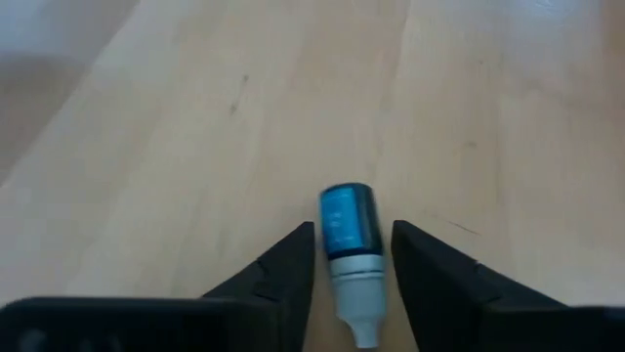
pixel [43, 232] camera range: 5 in.
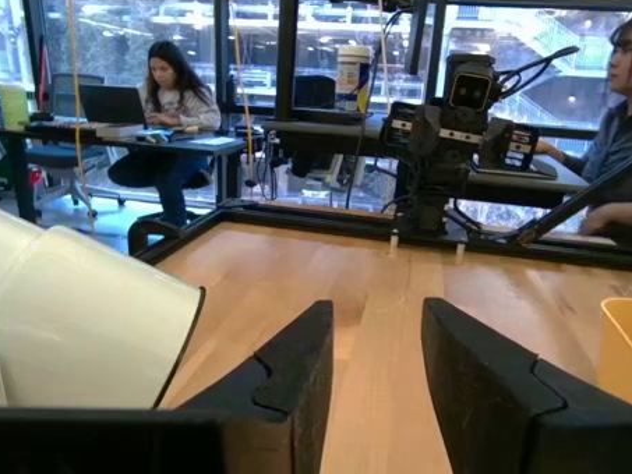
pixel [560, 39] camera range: 125 in.
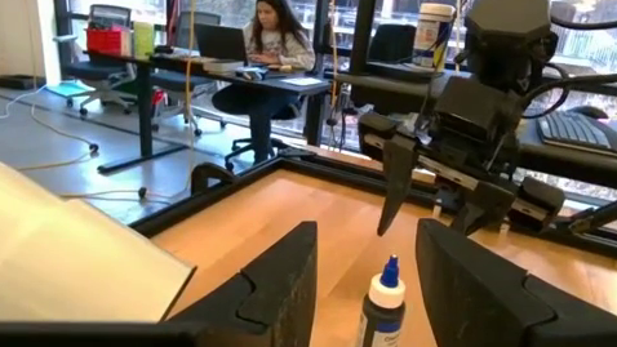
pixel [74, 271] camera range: 10 in.
